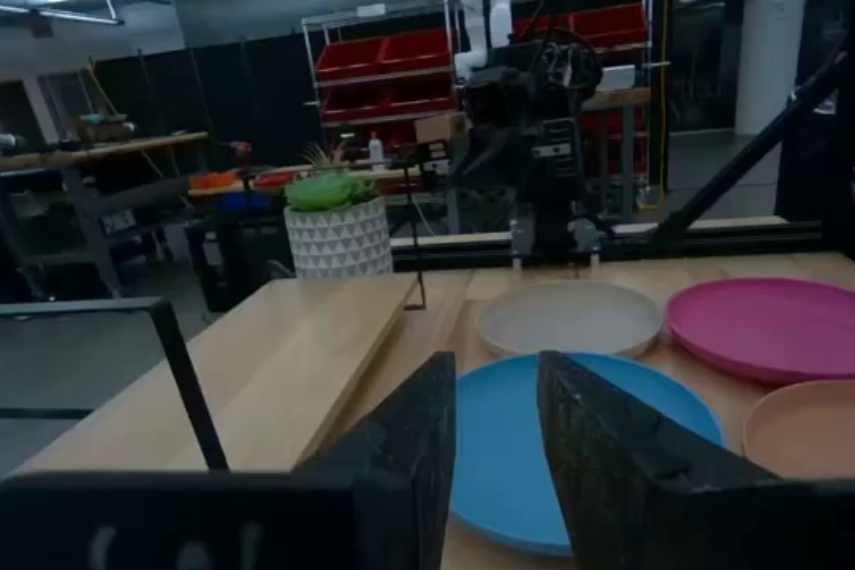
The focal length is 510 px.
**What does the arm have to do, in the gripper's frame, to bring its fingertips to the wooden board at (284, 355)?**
0.166 meters to the left, 0.155 meters down and 0.310 meters forward

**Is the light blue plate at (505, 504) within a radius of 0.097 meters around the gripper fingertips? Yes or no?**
no

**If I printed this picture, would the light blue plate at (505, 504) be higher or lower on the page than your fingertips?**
lower

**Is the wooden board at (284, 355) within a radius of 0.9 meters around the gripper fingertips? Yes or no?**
yes

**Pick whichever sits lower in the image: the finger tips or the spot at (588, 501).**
the spot at (588, 501)

